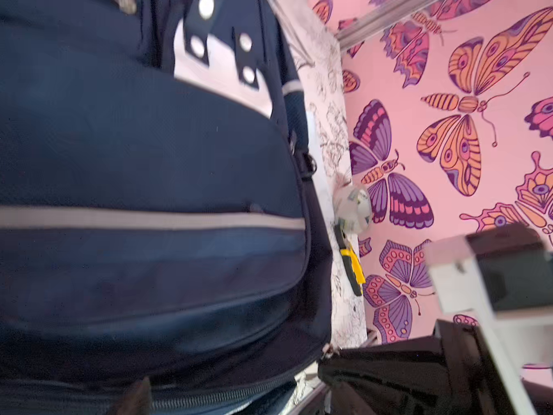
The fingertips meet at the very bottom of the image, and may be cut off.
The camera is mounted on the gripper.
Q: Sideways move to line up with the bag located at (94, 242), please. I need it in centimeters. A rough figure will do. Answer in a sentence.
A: Taken left-right from the claw, the bag located at (94, 242) is located 8 centimetres left.
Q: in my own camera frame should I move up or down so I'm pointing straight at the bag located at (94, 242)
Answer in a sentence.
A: For the fingers to point right at the bag located at (94, 242), the wrist-cam view says move up.
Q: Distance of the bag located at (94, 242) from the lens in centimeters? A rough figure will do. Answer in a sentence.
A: The scene depth at the bag located at (94, 242) is 15 centimetres.
